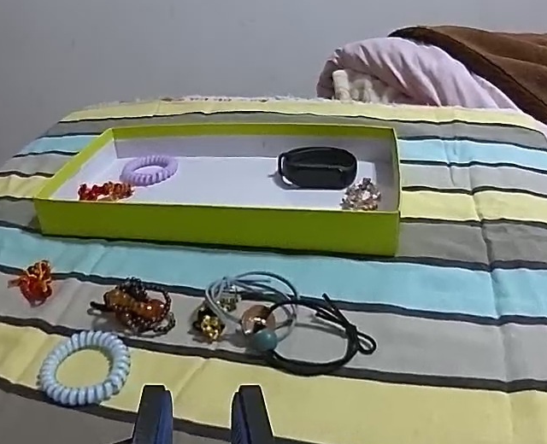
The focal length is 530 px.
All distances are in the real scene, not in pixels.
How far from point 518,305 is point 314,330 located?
0.132 m

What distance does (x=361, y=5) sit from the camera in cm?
152.1

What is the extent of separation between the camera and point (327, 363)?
27.5cm

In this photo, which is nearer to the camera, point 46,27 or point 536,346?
point 536,346

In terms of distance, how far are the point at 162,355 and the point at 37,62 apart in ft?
4.364

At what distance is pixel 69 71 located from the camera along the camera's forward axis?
1.385 metres

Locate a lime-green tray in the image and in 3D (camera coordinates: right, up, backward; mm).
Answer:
(219, 228), at (-38, -4, -367)

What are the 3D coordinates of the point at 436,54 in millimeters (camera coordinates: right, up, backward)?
(263, 268, -782)

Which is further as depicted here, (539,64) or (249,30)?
(249,30)

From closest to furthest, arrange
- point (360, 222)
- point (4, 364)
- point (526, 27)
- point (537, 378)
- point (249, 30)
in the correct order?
point (537, 378), point (4, 364), point (360, 222), point (249, 30), point (526, 27)

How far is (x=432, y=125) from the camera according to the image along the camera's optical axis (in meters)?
0.543

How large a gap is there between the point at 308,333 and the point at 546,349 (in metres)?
0.142

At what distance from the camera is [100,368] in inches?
10.92

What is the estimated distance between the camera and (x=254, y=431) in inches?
3.85

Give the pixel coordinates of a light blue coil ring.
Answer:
[85,367]

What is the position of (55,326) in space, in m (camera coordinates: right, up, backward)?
(-0.138, -0.066, -0.310)

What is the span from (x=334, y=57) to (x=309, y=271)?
2.262 feet

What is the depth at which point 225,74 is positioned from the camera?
1521 mm

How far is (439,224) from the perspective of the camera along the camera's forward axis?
1.256 feet
